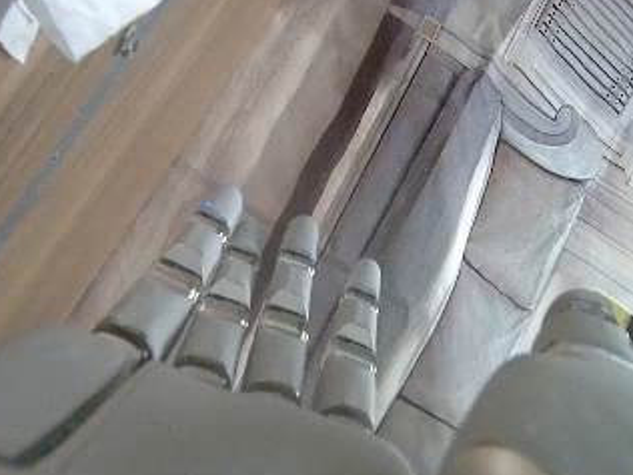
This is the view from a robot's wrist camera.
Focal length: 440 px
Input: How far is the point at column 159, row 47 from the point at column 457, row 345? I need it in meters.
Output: 0.466 m
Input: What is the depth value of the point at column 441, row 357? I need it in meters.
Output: 0.568 m
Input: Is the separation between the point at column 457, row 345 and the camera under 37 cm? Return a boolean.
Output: False
